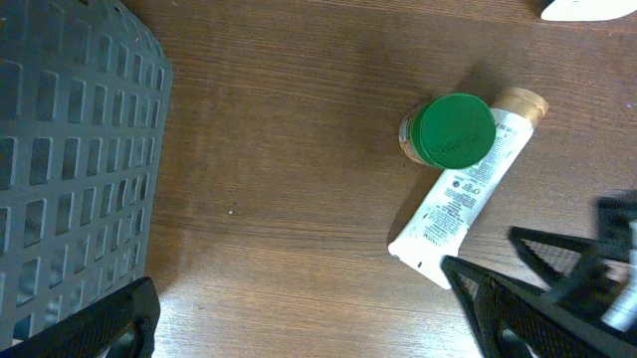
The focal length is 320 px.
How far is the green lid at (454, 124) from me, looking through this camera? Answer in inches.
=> 10.9 inches
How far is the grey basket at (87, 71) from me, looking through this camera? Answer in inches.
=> 8.2 inches
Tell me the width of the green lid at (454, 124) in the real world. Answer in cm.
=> 6.9 centimetres
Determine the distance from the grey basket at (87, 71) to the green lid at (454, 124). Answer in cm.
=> 27.7 centimetres
